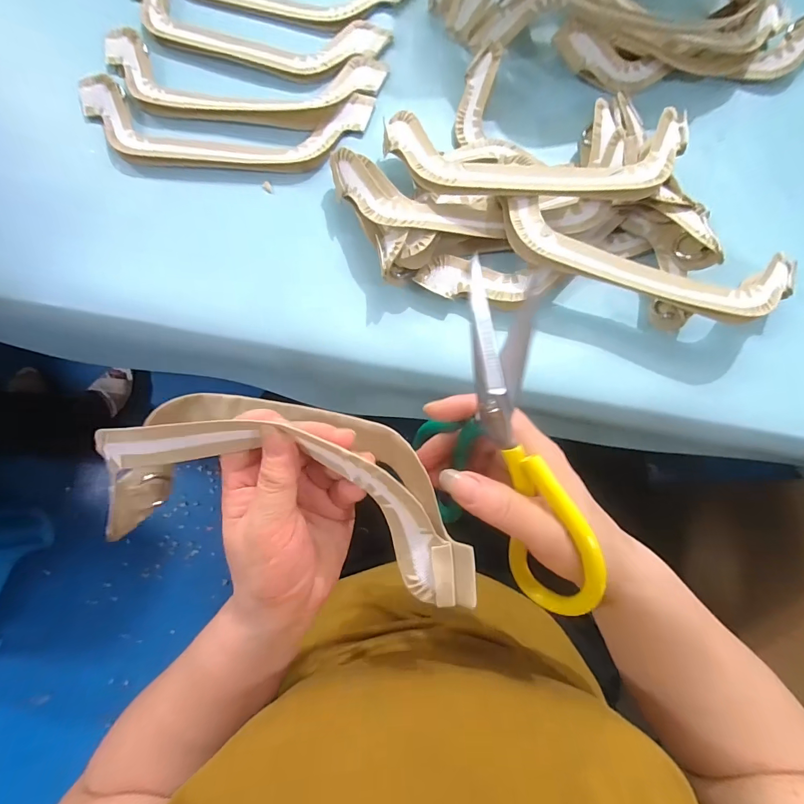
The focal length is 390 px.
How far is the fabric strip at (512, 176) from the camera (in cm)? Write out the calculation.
Opposite edges: (384, 145), (685, 143)
Real span ~ 24.2 cm
Span in pixels = sqrt((685 - 384)**2 + (145 - 143)**2) = 301 px
Distance from the camera = focal length * real span / span in pixels = 390 * 24.2 / 301 = 31.4 cm
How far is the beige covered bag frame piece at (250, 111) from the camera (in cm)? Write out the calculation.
Opposite edges: (105, 61), (375, 96)
Real span ~ 25.4 cm
Span in pixels = sqrt((375 - 105)**2 + (96 - 61)**2) = 272 px
Distance from the camera = focal length * real span / span in pixels = 390 * 25.4 / 272 = 36.4 cm
